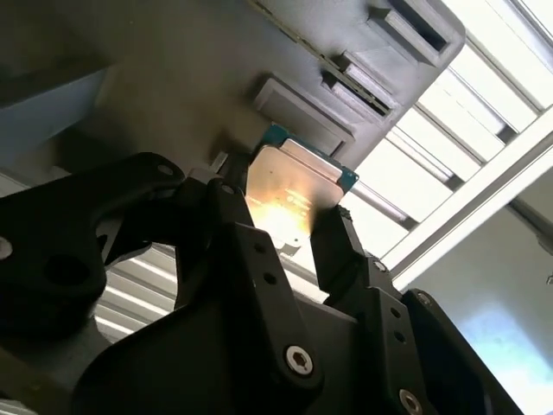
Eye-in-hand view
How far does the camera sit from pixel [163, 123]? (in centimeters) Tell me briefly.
The range from the camera to pixel [163, 123] is 19.2 cm.
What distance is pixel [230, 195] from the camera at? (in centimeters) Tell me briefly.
Pixel [230, 195] sits 11.4 cm from the camera.
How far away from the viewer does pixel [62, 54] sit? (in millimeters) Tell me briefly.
Pixel [62, 54] has a depth from the camera of 173 mm.
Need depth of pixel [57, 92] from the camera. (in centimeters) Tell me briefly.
The camera sees pixel [57, 92] at a depth of 13.3 cm.
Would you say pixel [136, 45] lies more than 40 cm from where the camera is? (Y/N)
N
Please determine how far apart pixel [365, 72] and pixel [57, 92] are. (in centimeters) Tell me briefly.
The distance of pixel [365, 72] from pixel [57, 92] is about 14.2 cm.
